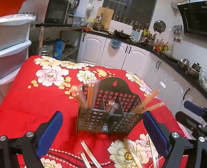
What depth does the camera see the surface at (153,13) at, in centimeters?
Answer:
185
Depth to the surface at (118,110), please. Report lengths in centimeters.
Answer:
30
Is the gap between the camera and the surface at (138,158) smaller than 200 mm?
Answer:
No.
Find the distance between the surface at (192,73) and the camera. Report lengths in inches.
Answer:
30
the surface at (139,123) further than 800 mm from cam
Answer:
No.
